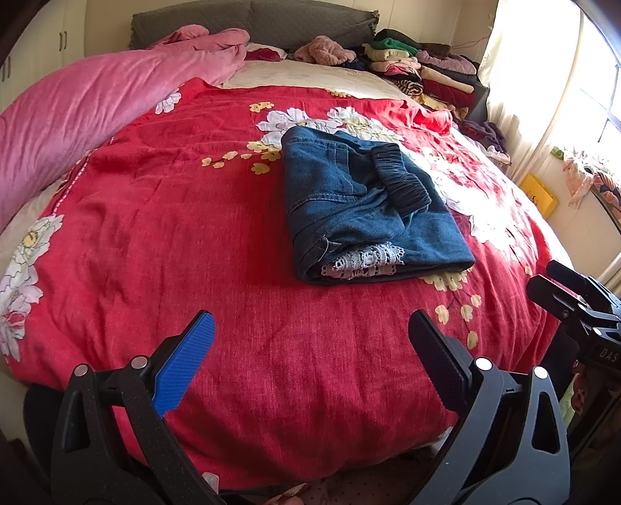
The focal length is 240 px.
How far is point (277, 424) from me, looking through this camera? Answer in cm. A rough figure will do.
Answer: Approx. 13 centimetres
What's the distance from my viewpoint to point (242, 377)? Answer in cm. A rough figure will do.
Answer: Approx. 14 centimetres
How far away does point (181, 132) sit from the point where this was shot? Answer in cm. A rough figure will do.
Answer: Approx. 30 centimetres
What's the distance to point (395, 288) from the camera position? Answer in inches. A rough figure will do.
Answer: Approx. 8 inches
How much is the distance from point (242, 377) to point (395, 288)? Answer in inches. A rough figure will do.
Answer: Approx. 6 inches
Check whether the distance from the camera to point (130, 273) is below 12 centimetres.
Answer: No
